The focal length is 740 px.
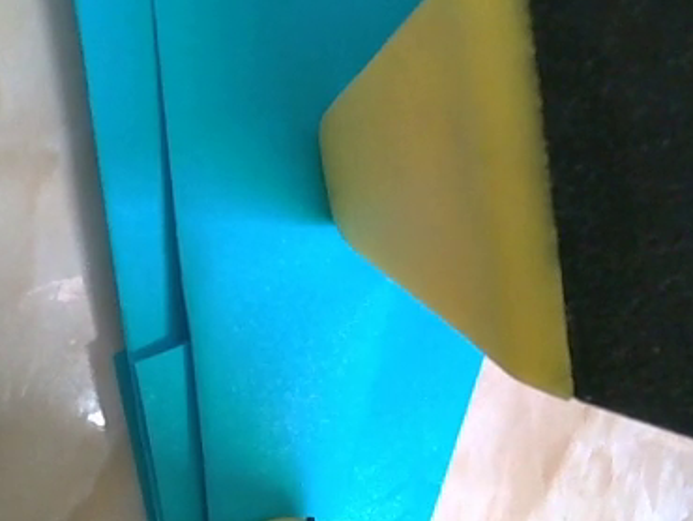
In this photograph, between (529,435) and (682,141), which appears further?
(529,435)

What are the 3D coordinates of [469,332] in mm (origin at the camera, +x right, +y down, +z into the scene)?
(11, 7, 67)

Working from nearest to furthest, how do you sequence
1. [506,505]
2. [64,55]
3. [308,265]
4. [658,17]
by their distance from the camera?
[658,17]
[64,55]
[308,265]
[506,505]

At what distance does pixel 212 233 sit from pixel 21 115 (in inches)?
0.98

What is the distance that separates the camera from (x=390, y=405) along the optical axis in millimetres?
114

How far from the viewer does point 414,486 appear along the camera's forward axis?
0.398 feet

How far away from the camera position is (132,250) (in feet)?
0.260

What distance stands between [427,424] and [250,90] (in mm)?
63

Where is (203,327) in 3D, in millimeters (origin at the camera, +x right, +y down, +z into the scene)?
(-17, 8, 87)

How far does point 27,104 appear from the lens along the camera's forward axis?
71 millimetres

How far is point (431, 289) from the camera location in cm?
7.1

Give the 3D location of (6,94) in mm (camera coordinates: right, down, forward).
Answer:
(-33, -16, 69)

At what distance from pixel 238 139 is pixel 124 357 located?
29 mm

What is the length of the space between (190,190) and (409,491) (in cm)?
6.5

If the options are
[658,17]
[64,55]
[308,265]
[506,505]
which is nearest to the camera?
[658,17]

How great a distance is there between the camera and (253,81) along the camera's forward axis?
8.9 cm

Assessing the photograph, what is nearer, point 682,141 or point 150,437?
point 682,141

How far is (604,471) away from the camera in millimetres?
189

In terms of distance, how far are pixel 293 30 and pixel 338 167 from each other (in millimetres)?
19

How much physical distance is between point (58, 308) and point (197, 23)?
0.035 m

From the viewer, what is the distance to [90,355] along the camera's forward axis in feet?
0.254

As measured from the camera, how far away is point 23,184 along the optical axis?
0.233 ft

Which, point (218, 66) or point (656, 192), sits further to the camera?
point (218, 66)
